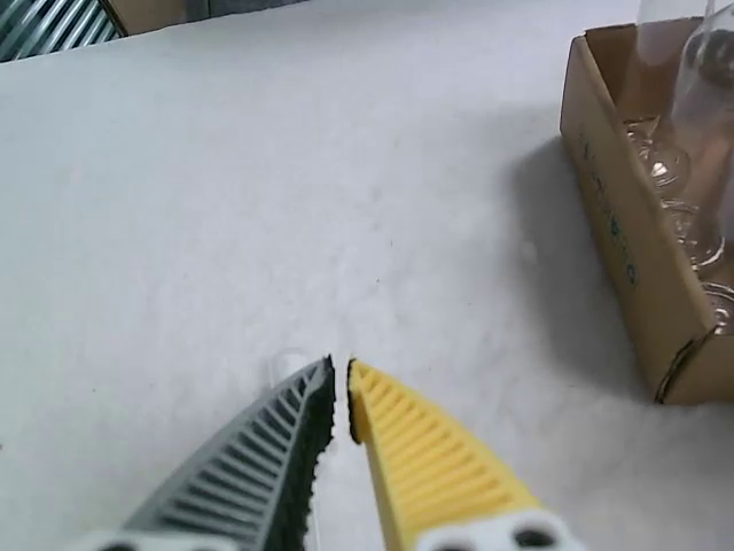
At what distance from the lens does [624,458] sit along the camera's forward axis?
6.55 inches

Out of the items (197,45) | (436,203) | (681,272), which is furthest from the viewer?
(197,45)

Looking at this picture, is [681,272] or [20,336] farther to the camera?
[20,336]

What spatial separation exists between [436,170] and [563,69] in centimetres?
10.7

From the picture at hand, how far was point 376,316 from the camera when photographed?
0.700 feet

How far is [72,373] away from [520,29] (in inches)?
12.36

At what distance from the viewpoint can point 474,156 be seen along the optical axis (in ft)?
0.863

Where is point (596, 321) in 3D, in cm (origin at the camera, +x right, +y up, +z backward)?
(8.6, -1.7, -19.7)

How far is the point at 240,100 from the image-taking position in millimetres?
324

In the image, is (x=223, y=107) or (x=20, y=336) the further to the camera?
(x=223, y=107)

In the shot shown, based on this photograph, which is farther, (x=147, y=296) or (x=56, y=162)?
(x=56, y=162)

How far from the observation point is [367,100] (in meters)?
0.305

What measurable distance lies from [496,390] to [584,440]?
1.26 inches

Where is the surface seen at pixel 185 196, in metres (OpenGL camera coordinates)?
(-0.098, 0.042, -0.276)

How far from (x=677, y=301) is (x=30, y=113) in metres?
0.392

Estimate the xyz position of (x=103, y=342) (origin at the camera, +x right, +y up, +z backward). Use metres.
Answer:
(-0.115, -0.029, -0.227)

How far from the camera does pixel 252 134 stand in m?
0.301

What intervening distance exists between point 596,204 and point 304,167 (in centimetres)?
14.6

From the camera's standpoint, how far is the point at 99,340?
8.96 inches

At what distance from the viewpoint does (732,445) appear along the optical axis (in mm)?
163

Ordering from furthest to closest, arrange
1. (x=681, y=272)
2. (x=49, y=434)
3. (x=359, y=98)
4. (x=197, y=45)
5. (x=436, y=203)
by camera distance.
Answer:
(x=197, y=45) > (x=359, y=98) > (x=436, y=203) > (x=49, y=434) > (x=681, y=272)

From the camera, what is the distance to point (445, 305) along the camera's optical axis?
0.211m

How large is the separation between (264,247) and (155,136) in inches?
4.95
